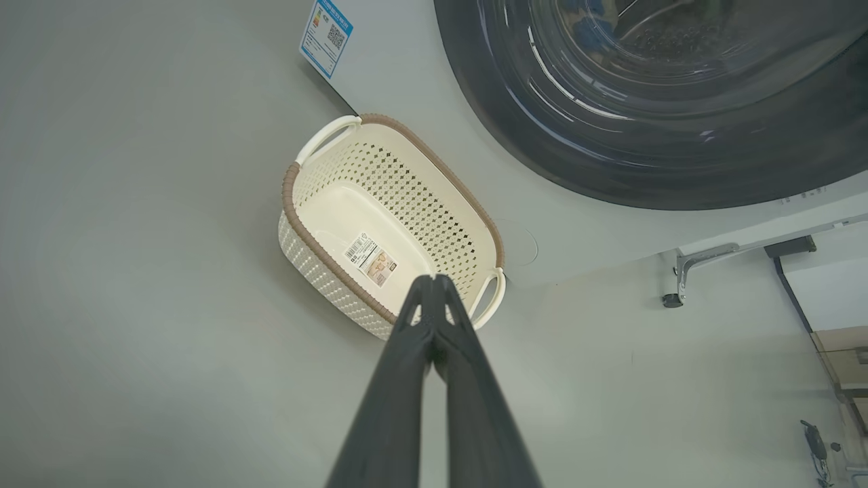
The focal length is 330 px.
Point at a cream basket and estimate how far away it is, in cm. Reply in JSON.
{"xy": [371, 187], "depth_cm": 54.0}
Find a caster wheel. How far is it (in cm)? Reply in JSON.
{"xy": [670, 299], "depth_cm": 111.0}
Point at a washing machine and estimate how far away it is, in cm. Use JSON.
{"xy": [643, 124], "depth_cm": 36.3}
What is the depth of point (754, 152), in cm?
30.9
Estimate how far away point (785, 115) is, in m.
0.290
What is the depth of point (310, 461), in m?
0.386
